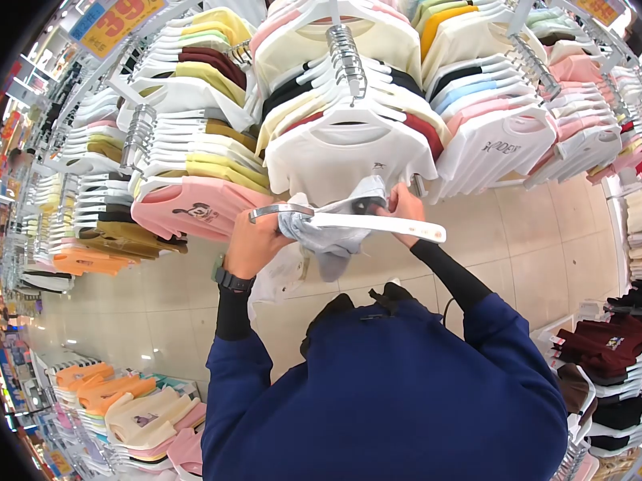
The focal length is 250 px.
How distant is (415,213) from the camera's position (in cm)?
41.9

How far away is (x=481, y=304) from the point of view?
0.37 meters

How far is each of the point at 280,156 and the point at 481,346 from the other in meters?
0.57

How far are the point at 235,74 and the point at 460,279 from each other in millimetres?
849

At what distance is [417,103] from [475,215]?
1426 millimetres

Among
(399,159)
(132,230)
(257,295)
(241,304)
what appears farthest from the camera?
(132,230)

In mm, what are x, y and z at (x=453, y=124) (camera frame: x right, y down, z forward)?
(342, -313, 528)

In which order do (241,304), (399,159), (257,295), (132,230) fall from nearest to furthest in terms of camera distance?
(241,304) → (257,295) → (399,159) → (132,230)

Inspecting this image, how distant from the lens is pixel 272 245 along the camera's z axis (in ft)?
1.07

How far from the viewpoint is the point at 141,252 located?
1.08 m

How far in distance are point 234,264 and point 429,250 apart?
33.7 cm

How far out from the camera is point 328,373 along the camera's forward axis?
0.965 ft

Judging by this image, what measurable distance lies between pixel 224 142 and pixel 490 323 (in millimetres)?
772

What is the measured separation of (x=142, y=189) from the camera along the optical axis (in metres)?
0.56

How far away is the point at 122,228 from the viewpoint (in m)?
0.72

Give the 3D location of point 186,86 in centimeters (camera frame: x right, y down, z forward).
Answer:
(-36.7, -40.9, 48.8)

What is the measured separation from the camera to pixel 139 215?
0.65 metres

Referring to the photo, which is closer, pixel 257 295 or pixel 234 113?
pixel 257 295

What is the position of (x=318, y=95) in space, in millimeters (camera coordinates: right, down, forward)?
(-13, -333, 494)

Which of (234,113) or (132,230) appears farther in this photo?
(132,230)

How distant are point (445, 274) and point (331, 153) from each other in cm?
39.0

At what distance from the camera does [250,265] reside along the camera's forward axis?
31.7 cm

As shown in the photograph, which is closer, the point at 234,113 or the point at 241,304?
the point at 241,304
